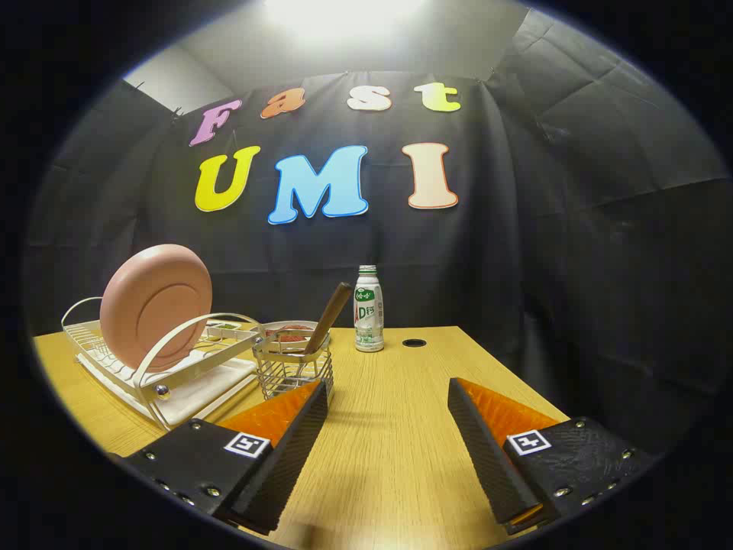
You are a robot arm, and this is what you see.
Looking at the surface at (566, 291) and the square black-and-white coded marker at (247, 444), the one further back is the surface at (566, 291).
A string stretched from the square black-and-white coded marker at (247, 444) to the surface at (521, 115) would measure 107 centimetres.
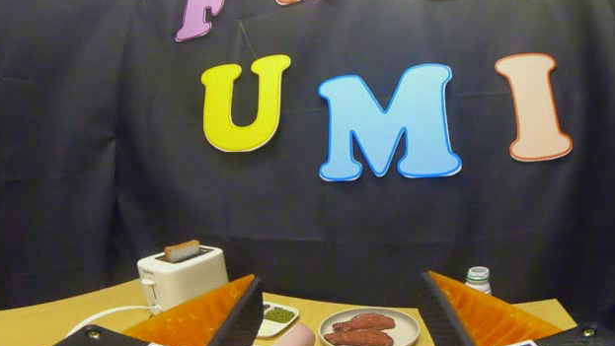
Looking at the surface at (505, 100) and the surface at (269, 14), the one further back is the surface at (269, 14).
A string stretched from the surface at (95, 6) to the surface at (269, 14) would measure 79 centimetres.
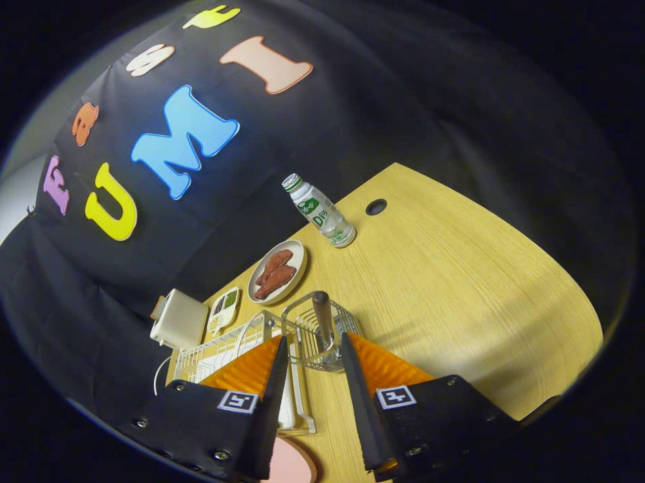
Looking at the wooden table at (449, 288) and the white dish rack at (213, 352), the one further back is the white dish rack.
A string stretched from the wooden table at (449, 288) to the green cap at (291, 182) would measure 31 centimetres.
